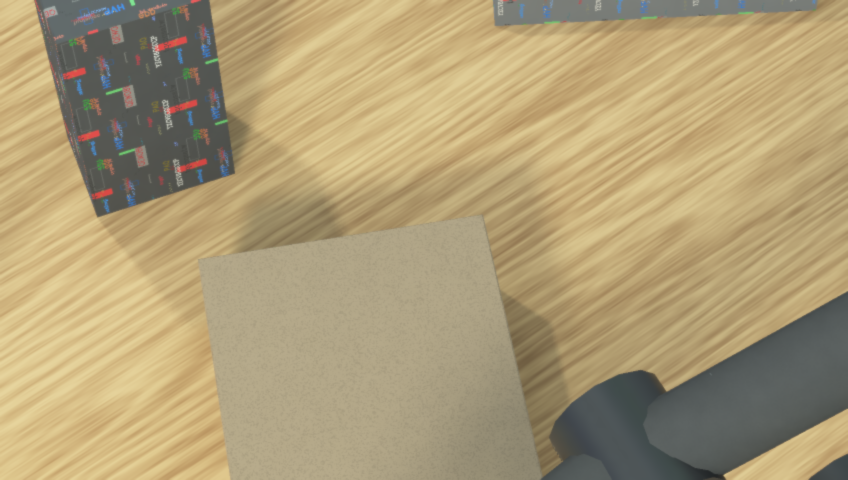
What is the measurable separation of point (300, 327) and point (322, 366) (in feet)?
0.09

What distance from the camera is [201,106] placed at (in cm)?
138.6

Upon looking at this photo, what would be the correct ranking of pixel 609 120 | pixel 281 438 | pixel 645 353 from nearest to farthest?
pixel 281 438
pixel 645 353
pixel 609 120

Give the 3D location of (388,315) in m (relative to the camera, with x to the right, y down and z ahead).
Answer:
(-0.019, 0.040, 1.316)

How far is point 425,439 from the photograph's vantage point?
1.27 metres

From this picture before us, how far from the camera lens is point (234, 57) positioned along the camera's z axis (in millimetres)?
1498

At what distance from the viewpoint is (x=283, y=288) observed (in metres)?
1.33

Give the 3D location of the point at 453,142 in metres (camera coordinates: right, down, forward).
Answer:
(0.018, -0.058, 1.460)

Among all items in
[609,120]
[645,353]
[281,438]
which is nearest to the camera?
[281,438]

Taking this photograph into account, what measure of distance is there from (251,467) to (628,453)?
30.3 cm

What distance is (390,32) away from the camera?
1.51 metres

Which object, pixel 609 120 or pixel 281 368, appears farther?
pixel 609 120

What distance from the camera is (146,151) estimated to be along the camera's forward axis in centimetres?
140.1

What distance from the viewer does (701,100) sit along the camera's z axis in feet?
4.83

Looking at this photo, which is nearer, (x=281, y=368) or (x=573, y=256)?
(x=281, y=368)

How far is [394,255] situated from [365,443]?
4.61 inches

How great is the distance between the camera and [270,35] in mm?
1507

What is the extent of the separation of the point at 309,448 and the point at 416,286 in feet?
0.37

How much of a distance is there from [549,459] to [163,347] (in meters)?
0.23

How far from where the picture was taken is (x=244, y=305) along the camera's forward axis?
1321mm

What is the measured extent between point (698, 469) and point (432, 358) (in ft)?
1.00

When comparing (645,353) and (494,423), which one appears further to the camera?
(645,353)

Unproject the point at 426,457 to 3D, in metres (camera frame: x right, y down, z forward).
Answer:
(0.001, 0.112, 1.268)
